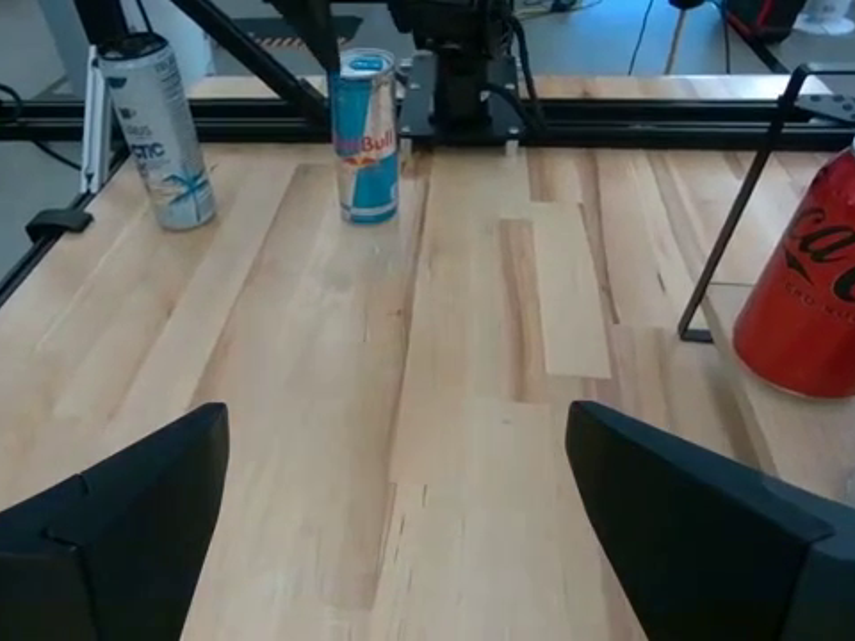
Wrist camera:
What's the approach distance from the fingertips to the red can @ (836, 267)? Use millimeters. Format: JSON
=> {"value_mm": 146}
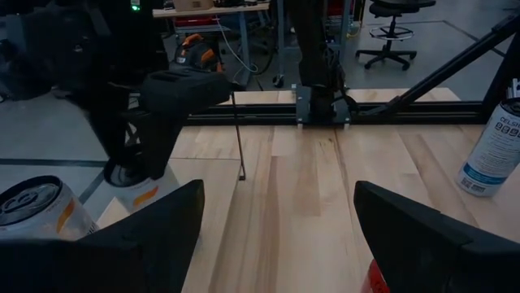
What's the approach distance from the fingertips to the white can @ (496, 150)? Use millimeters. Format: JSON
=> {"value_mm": 254}
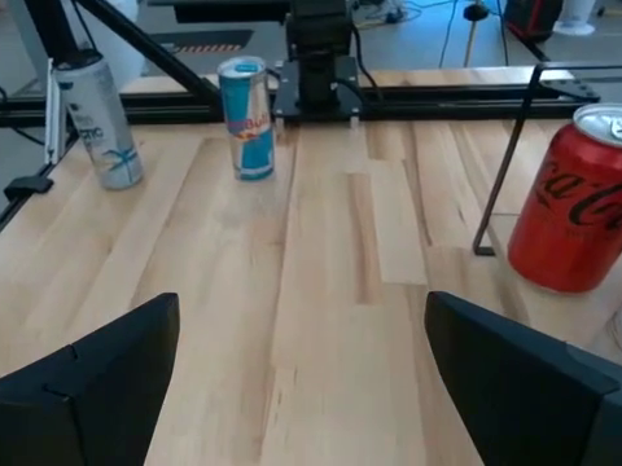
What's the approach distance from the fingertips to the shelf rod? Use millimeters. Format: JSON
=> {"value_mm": 246}
